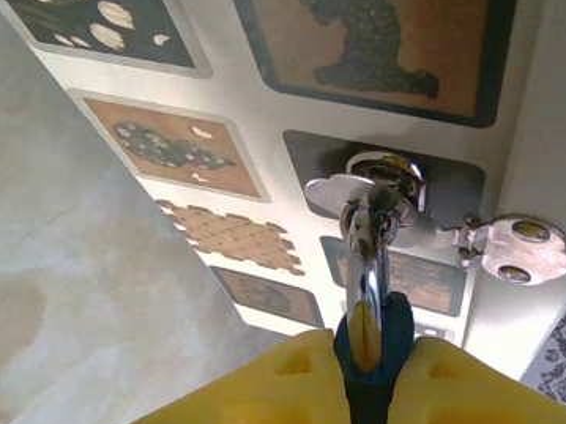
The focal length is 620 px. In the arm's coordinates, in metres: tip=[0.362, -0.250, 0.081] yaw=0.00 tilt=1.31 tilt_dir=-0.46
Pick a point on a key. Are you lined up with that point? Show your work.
Key: pixel (368, 281)
Where the gripper would land, going straight down: (10, 261)
Gap right in the image ~ 0.005 m
Gap up in the image ~ 0.020 m, ignoring height (the point only appears below the landing spot because of the viewpoint)
Image right, in the arm's axes = (cos(yaw), sin(yaw)) = (cos(0.00), sin(0.00)) = (1.000, 0.000)
Image up, in the arm's axes = (-sin(yaw), cos(yaw)) = (0.000, 1.000)
Move = gap right * image right + gap up * image up = 0.005 * (1.000, 0.000) + 0.020 * (0.000, 1.000) = (0.005, 0.020) m
Goal = tip + move = (0.362, -0.250) + (0.005, 0.020) = (0.367, -0.230) m
Length of the move = sqrt(0.005**2 + 0.020**2) = 0.021 m
Lined up (within 0.02 m)? 0.021 >= 0.02, so no
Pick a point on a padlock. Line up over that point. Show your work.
Padlock: pixel (366, 224)
Where the gripper would land, going straight down: (10, 261)
Gap right in the image ~ 0.012 m
Gap up in the image ~ 0.022 m
Image right, in the arm's axes = (cos(yaw), sin(yaw)) = (cos(0.00), sin(0.00)) = (1.000, 0.000)
Image up, in the arm's axes = (-sin(yaw), cos(yaw)) = (0.000, 1.000)
Move = gap right * image right + gap up * image up = 0.012 * (1.000, 0.000) + 0.022 * (0.000, 1.000) = (0.012, 0.022) m
Goal = tip + move = (0.362, -0.250) + (0.012, 0.022) = (0.374, -0.228) m
Length of the move = sqrt(0.012**2 + 0.022**2) = 0.025 m
Lined up before the move (within 0.02 m)? 0.025 >= 0.02, so no
